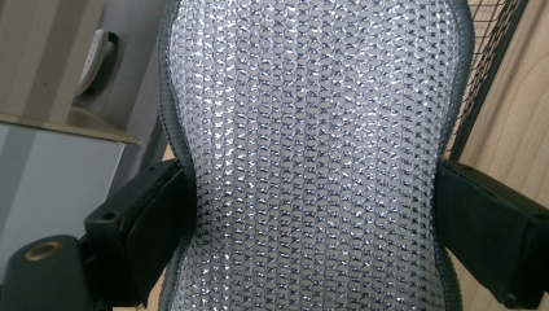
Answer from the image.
(1) What distance is the spot at pixel (190,57) from the camera at?
Solution: Approximately 3.1 inches.
(2) nearer the camera? the spot at pixel (70,42) or the spot at pixel (414,220)
Solution: The spot at pixel (414,220).
(3) How far are the spot at pixel (70,42) and the spot at pixel (113,122) from each other?
Solution: Approximately 22.0 inches.
(4) Can you measure the spot at pixel (301,218) to the spot at pixel (44,100)?
Solution: Approximately 53.5 inches.
